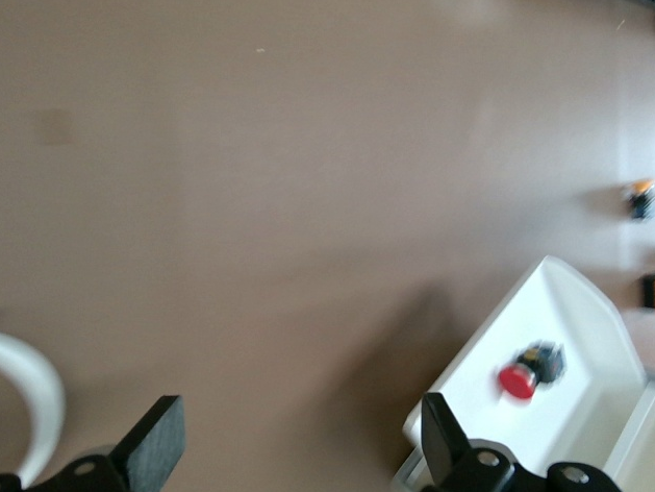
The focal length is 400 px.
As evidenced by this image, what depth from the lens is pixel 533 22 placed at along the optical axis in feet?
1.97

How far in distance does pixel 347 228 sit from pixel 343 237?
0.035ft

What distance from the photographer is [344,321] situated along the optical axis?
439mm

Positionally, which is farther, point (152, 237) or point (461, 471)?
point (152, 237)

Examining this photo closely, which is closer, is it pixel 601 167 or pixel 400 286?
pixel 400 286

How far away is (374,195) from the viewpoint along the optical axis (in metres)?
0.46

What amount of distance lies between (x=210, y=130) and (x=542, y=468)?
507mm

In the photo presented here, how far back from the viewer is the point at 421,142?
19.50 inches

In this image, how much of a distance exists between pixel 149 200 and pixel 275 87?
0.17 meters

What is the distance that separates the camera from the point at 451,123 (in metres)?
0.52

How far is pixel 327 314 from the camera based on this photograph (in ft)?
1.41

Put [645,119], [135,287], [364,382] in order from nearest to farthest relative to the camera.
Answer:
1. [135,287]
2. [364,382]
3. [645,119]

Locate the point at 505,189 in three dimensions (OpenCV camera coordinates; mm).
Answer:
(254, -81, 573)

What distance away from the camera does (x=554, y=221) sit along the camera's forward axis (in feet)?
2.10

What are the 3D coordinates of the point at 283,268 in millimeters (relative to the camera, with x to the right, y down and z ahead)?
(-44, 23, 406)

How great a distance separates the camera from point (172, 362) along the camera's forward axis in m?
0.35

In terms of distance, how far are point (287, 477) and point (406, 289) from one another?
240 millimetres

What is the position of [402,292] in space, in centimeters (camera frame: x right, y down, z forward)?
(8.9, 5.5, 47.6)

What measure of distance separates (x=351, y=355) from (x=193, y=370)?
0.17 m

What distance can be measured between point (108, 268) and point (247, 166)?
15.1 cm

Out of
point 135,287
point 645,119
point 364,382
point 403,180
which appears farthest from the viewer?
point 645,119

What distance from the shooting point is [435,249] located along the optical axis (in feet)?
1.65

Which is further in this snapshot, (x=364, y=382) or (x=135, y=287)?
(x=364, y=382)
